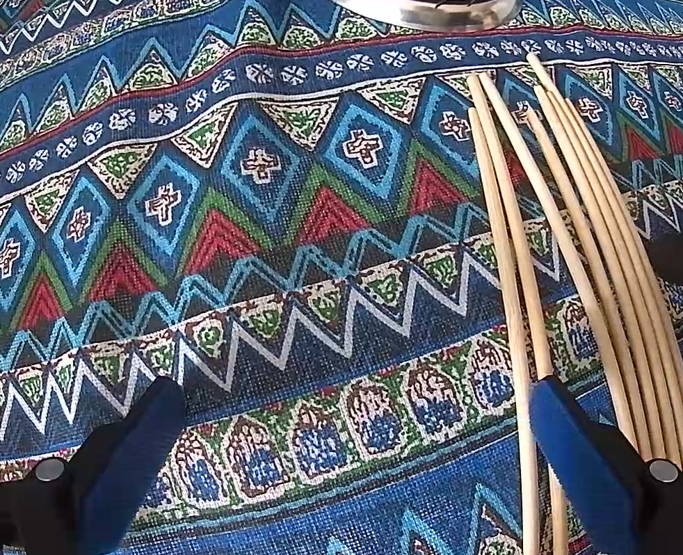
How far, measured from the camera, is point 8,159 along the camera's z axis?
14.4cm

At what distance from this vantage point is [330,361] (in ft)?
0.408

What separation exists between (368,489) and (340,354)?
4.1 centimetres

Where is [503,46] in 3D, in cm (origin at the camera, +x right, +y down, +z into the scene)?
(7.6, -10.8, 17.1)

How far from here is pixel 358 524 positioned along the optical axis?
0.356ft

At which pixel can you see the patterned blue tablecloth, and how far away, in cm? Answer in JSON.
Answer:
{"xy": [147, 196], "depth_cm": 13.9}

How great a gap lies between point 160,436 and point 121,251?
0.067m

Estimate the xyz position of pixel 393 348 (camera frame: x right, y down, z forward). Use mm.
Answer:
(15, 21, 126)

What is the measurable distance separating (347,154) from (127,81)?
10.4 centimetres

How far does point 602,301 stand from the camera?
0.426 feet

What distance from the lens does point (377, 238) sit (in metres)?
0.136

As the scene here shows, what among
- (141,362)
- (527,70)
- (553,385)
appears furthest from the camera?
(527,70)

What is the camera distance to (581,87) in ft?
0.541

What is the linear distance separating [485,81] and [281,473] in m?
0.162

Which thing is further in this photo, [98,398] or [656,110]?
[656,110]

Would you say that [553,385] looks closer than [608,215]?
Yes

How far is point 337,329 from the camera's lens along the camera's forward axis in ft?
0.419

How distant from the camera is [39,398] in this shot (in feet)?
0.378
